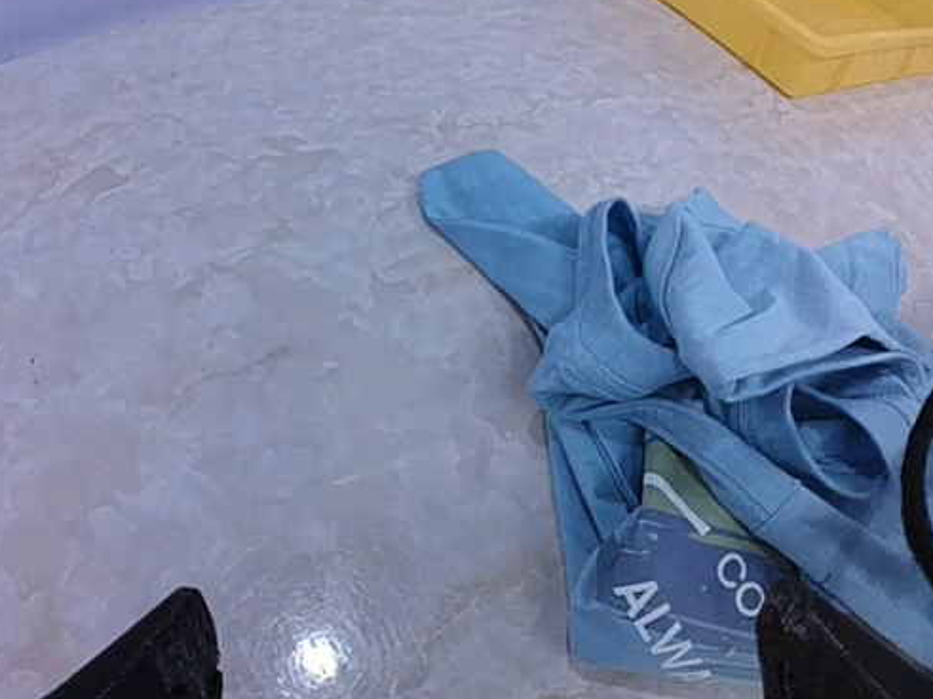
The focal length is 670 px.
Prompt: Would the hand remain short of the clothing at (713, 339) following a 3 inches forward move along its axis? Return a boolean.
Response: True

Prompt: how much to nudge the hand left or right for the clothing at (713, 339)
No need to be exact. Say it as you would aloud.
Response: Right by three inches

